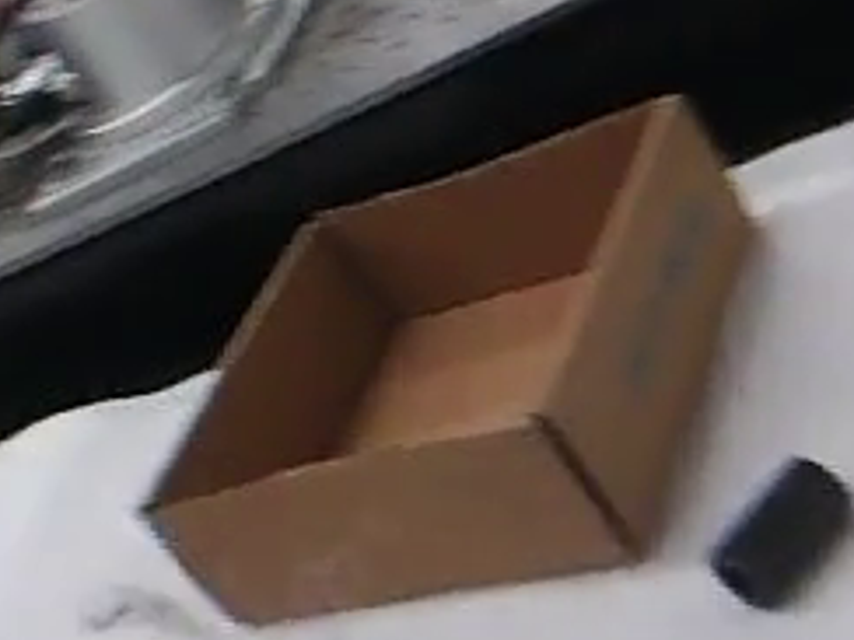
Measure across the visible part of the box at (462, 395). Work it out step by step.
True size ≈ 18.3 cm
Edge pixels: (153, 505), (734, 299)
Apparent size = √((734 − 153)² + (505 − 299)²) = 616 px
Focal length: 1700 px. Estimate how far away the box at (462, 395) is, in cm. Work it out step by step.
Depth = focal length × true size / apparent size = 1700 × 18.3 / 616 = 50.5 cm
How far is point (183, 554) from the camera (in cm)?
51.5
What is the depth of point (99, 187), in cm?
77.1
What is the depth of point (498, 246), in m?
0.577
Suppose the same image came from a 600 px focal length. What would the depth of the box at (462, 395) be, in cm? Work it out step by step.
Depth = focal length × true size / apparent size = 600 × 18.3 / 616 = 17.8 cm
